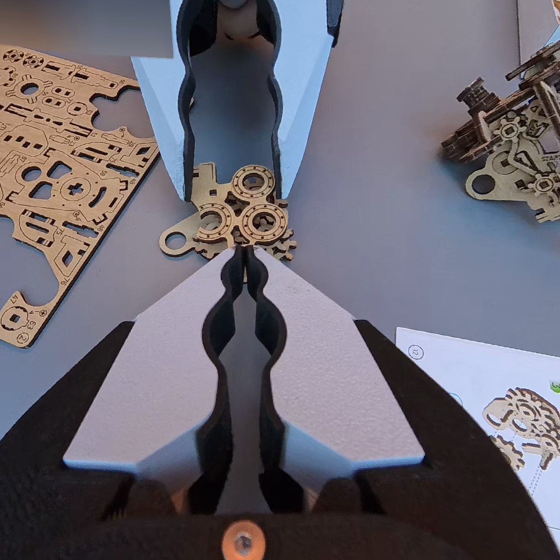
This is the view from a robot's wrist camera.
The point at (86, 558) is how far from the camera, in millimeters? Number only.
47
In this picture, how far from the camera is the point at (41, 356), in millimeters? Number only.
151
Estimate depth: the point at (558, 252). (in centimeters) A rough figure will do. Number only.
19
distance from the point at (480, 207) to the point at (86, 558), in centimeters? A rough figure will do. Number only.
22
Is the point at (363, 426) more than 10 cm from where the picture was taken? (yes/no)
no
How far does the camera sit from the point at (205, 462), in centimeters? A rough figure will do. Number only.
7
